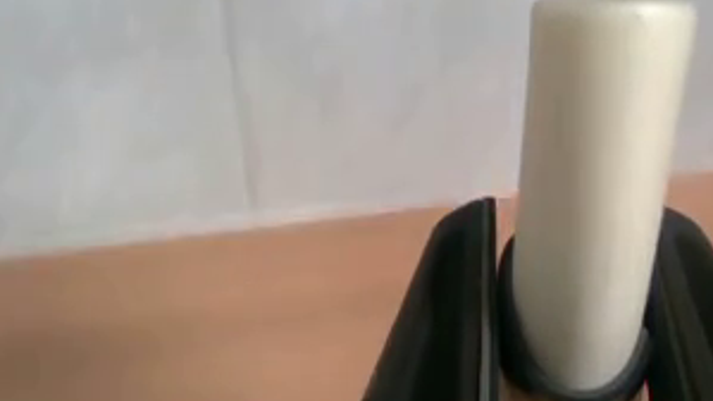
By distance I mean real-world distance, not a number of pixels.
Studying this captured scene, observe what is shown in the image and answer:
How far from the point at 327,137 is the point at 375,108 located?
0.05 meters

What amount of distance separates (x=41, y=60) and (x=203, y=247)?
0.21 meters

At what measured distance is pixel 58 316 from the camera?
71.5 centimetres

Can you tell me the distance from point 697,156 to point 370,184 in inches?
13.96

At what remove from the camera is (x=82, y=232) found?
2.527 ft

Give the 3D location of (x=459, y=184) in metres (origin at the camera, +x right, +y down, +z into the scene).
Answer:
(0.107, -0.016, 0.801)

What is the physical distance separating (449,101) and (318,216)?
0.596 ft

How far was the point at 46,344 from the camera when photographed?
2.268 ft

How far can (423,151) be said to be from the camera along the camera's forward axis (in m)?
0.77

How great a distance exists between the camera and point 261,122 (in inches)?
28.68

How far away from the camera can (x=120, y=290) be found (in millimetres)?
738

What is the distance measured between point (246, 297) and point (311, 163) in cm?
13.9

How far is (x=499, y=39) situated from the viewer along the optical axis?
27.51 inches

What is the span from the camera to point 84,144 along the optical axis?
0.72 m

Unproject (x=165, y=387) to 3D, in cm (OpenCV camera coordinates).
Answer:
(-15.1, 15.3, 66.3)

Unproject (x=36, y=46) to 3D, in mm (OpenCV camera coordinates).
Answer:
(-235, -114, 656)

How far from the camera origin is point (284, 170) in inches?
30.23

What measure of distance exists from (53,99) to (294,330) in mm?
269
